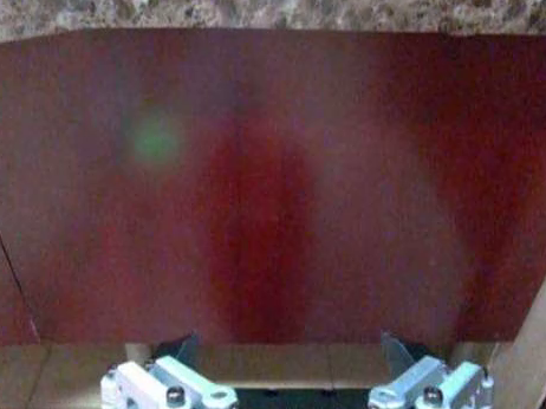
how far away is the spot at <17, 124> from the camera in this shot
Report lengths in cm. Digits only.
42.0

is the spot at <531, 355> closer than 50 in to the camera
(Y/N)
Y

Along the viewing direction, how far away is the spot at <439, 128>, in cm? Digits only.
44.0

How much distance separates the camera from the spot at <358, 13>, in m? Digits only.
0.342

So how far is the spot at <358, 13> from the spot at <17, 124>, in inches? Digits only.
14.5

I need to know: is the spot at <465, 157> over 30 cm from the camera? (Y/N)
Y

